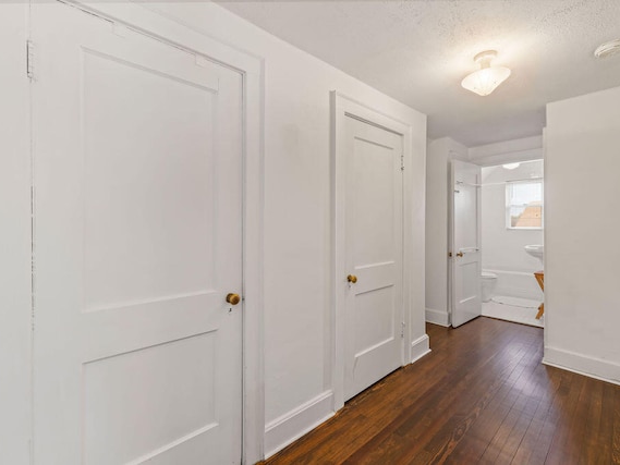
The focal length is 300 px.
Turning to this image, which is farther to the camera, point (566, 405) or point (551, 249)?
point (551, 249)

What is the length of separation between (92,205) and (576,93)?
354cm

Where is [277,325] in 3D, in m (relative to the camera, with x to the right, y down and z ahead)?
(-0.19, 0.54, 1.79)

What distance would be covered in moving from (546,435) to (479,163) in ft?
10.9

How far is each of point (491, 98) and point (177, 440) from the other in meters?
3.32

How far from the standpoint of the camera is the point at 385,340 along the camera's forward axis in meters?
2.60

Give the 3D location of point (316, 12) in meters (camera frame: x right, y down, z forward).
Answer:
(0.04, -1.15, 1.59)

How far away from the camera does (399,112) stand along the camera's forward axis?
273 cm

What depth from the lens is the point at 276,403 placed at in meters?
1.78

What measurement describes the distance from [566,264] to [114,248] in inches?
134

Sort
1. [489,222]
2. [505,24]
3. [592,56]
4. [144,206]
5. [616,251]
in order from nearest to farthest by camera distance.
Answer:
[144,206] < [505,24] < [592,56] < [616,251] < [489,222]

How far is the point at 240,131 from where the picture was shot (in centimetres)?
163

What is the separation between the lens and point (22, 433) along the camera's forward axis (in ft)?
3.53

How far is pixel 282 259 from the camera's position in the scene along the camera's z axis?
1.82 meters

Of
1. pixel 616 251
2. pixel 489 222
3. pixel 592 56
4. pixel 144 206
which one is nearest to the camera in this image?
pixel 144 206

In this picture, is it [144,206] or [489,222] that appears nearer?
[144,206]

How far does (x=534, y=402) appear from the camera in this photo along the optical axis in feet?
7.06

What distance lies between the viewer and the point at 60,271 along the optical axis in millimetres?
1150

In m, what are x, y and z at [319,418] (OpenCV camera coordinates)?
(0.07, 1.22, 2.00)

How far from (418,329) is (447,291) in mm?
1062

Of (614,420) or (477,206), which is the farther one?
(477,206)

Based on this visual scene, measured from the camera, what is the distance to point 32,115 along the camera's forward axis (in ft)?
3.57

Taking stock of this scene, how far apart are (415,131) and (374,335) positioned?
1.96 m
